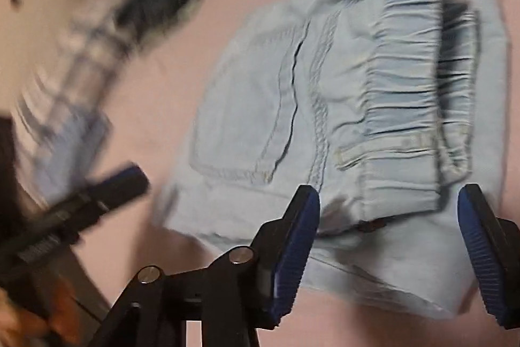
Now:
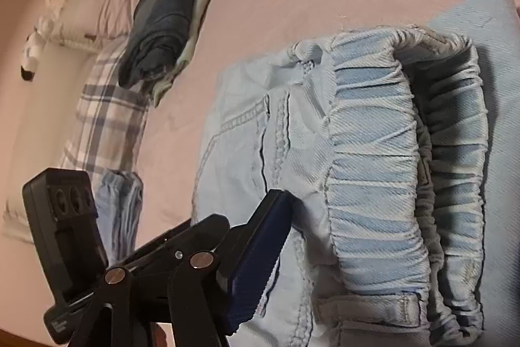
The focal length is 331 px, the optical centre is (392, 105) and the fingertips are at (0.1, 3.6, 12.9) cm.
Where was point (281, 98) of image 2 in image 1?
[328, 18]
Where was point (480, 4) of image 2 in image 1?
out of view
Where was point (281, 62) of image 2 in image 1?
out of view
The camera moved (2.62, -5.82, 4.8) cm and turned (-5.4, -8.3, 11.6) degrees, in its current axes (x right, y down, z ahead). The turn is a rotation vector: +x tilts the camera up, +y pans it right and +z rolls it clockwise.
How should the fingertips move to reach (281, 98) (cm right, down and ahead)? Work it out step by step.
Match in image 1: (328, 18)
Lens distortion: small
With the camera's turn undone = (328, 18) rotated by (5.4, 8.3, -11.6) degrees = (356, -4)
Parallax in y = -4 - 98 = -102 px
Pixels from centre = -4 - 105 = -109 px
Depth = (focal length * move down - pixels from centre * move ahead) / parallax = (331 * (-5.82) - (-109) * 4.8) / (-102) = (-1926.42 - (-523.2)) / (-102) = -1403.22 / (-102) = 13.8 cm
Right of the camera ≈ -4.8 cm
Down from the camera ≈ -0.3 cm
Offset = (right, down, depth) - fingertips = (-4.8, -0.3, 13.8) - (0.1, 3.6, 12.9) = (-4.9, -3.9, 0.9) cm
Between the fingers? no
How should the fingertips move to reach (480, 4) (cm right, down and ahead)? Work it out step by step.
Match in image 1: out of view, so can't triangulate
Estimated depth ≈ 11.8 cm
Right of the camera ≈ 3.3 cm
Down from the camera ≈ -3.8 cm
Offset = (right, down, depth) - fingertips = (3.3, -3.8, 11.8) - (0.1, 3.6, 12.9) = (3.2, -7.4, -1.1) cm
Between the fingers? no
